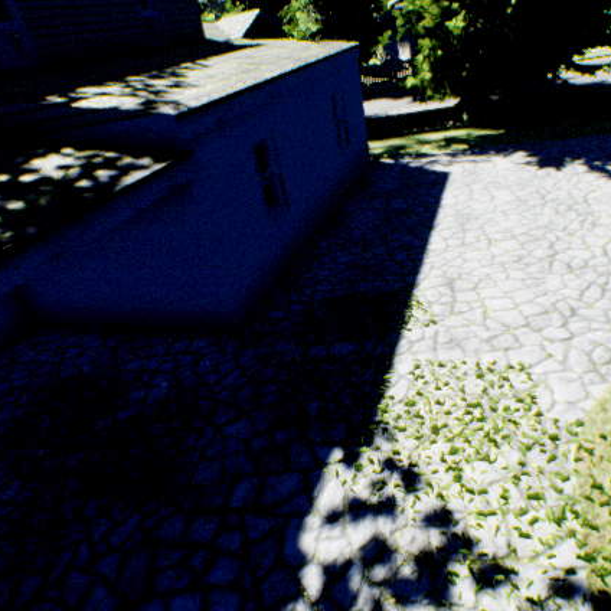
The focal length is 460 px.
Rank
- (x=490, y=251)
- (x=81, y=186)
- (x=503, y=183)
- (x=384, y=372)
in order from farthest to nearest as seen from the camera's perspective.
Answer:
(x=503, y=183) > (x=490, y=251) > (x=384, y=372) > (x=81, y=186)

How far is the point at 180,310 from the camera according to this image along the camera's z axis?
27.2 ft

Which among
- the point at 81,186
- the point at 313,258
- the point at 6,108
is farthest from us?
the point at 313,258

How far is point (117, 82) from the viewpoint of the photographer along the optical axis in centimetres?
841

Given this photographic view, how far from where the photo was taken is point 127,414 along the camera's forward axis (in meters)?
6.59

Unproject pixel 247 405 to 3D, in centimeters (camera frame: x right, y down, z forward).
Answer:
(-79, 137, 622)

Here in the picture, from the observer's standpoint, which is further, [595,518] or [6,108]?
[6,108]

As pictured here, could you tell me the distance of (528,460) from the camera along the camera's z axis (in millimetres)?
4607

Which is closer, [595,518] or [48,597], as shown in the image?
[595,518]

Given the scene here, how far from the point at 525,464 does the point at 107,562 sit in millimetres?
4314

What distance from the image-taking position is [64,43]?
35.2 ft

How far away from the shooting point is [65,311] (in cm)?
944

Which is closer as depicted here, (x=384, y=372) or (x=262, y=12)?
(x=384, y=372)

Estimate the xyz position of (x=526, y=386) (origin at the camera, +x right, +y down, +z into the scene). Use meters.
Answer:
(2.67, 0.99, 5.48)

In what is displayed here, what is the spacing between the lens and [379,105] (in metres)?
25.2

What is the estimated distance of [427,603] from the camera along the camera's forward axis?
3655 mm

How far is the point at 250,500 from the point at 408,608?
1.92 m

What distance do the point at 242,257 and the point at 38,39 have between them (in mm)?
6897

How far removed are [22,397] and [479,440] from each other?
7.00 metres

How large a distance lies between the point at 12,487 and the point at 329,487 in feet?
13.3

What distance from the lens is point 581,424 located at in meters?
4.82

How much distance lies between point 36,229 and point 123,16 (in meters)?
10.6

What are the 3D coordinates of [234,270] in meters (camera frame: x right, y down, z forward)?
(-1.22, -0.59, 7.92)
